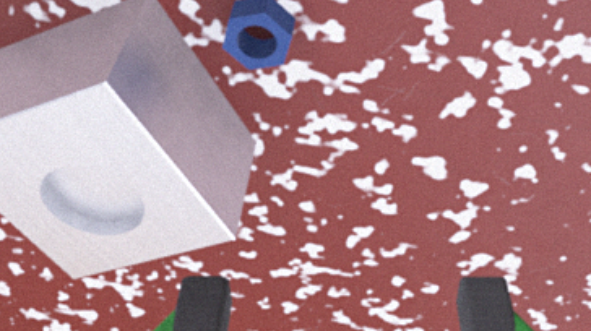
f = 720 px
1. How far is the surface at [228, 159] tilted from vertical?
roughly 0°
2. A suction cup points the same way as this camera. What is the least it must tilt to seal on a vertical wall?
roughly 44°
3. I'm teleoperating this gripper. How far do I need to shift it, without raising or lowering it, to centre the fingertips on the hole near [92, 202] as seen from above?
roughly 0.096m
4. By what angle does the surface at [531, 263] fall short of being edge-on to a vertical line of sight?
roughly 90°
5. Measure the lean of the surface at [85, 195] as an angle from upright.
roughly 90°
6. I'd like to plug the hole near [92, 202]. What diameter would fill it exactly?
roughly 0.032m
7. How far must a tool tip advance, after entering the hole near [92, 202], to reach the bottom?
roughly 0.006m
